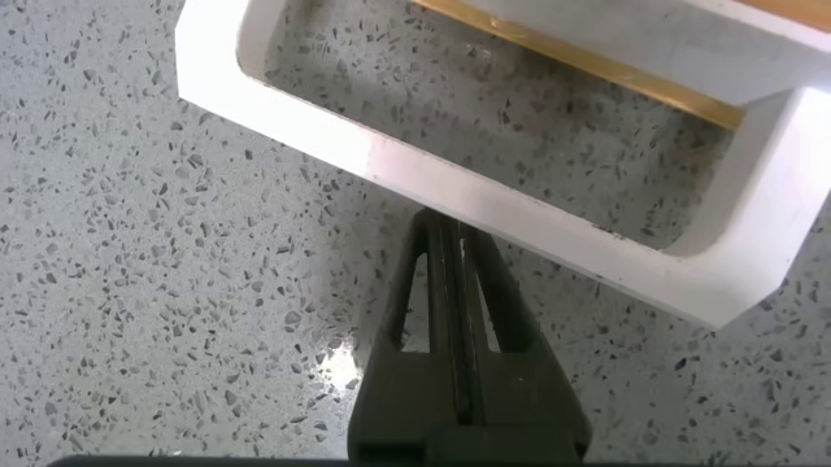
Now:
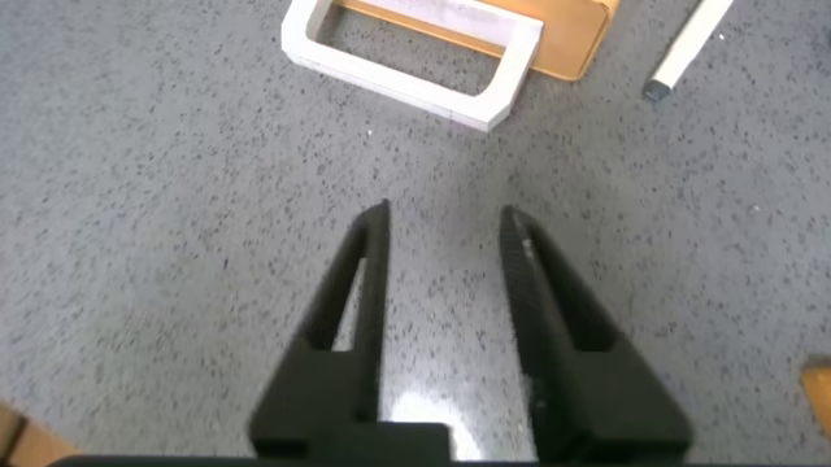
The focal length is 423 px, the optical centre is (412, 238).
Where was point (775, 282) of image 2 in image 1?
out of view
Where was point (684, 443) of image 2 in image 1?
on the gripper
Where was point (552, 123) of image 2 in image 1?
hidden
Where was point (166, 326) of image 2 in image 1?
out of view
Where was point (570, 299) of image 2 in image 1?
on the gripper
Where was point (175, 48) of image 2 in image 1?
out of view
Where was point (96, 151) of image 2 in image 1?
out of view
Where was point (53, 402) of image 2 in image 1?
out of view
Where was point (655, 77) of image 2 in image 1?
out of view
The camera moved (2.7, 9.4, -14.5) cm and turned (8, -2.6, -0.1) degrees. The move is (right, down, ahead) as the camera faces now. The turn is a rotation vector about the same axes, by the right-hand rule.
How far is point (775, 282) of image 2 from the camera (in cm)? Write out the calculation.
Same point in image 1: out of view, so can't triangulate
Depth by eye ≈ 23.5 cm
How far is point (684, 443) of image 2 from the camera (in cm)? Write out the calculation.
Same point in image 1: it moves with the camera, so can't triangulate
Depth by eye ≈ 6.2 cm
